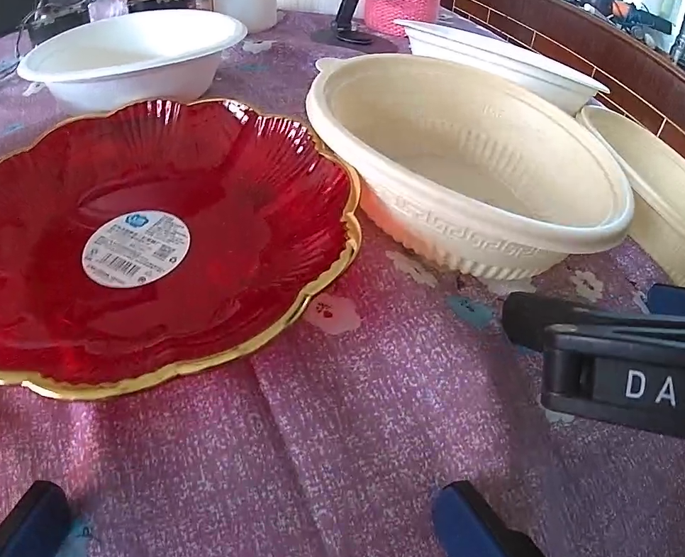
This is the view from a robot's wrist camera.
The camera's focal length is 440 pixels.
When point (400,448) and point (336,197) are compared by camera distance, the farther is point (336,197).
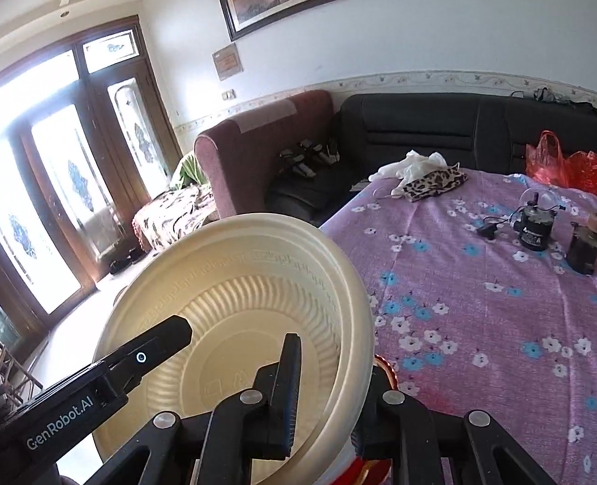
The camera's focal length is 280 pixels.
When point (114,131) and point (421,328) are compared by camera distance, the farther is point (114,131).
